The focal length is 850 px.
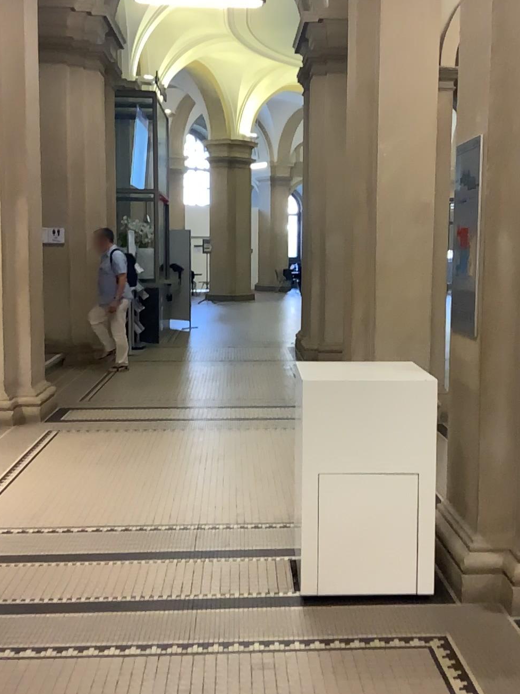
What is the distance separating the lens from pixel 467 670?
317cm

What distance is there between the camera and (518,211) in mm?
3602

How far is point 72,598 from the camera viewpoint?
3844 mm

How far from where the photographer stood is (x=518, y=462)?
3729mm

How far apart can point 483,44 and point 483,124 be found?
353 mm

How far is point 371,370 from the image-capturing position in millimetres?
3732

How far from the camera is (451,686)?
3.06 meters

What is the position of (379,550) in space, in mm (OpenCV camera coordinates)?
(532, 902, 3781)

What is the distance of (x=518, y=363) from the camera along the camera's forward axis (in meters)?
3.67

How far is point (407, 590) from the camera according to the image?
3.74 metres

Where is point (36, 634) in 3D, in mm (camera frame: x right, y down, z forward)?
(-892, 1150, 3494)

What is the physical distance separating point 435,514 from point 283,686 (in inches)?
52.7

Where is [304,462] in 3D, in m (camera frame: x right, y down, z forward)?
(0.19, 0.51, 3.75)

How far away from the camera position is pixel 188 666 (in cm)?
323
